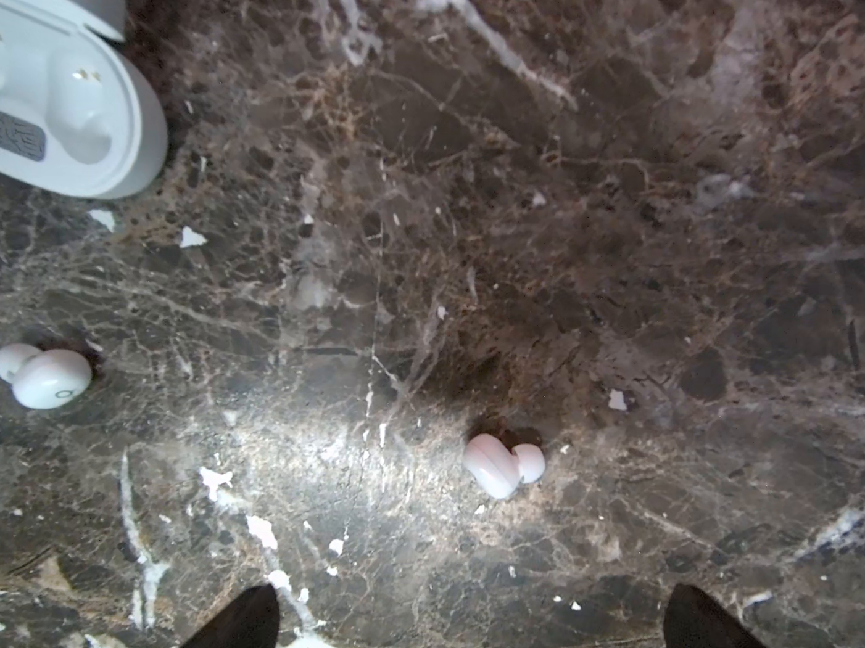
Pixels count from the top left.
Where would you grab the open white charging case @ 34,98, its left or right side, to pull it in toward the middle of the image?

right

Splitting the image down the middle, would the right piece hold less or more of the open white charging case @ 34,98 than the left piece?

less

